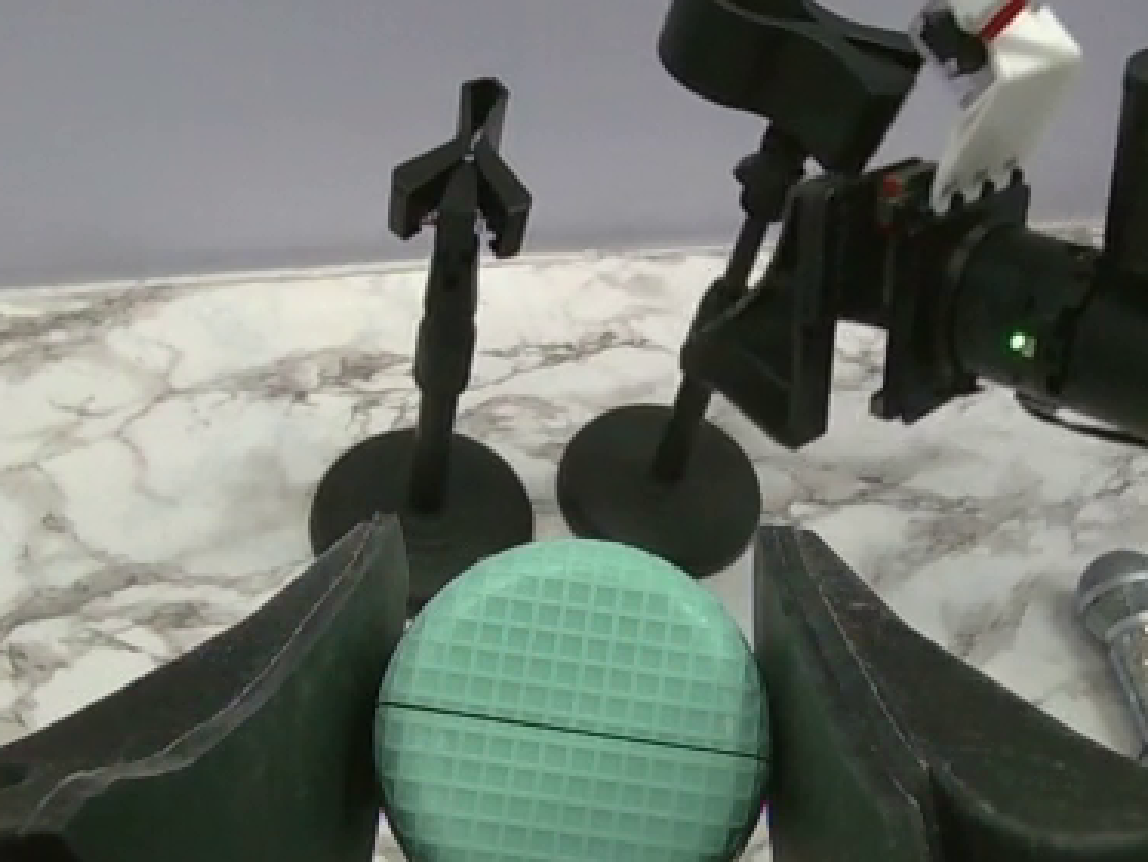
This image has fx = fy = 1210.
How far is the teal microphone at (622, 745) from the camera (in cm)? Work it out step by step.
True size ≈ 3.6 cm
Endpoints: (377, 745), (767, 745)
Size in pixels = 767 − 377 = 390 px
Distance from the camera = focal length × true size / size in pixels = 1210 × 3.6 / 390 = 11.2 cm
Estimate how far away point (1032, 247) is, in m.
0.414
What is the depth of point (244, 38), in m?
0.600
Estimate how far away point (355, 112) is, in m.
0.653
